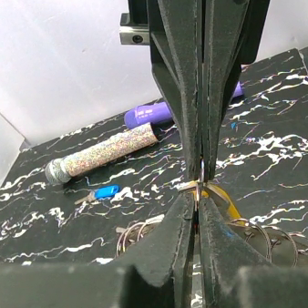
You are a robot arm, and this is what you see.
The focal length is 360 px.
measured depth of point <16, 303>: 33 mm
depth to point <141, 83>: 806 mm
point <80, 44> camera depth: 760 mm
the purple marker pen located at <148, 114> z-depth: 686 mm
greater camera distance (point <191, 194>, point <270, 20>): point <270, 20>
Euclidean distance point <80, 44> to the purple marker pen located at <148, 114>: 219 mm
lens-to-point <49, 223> distance: 663 mm
camera-to-point <57, 252> distance: 597 mm
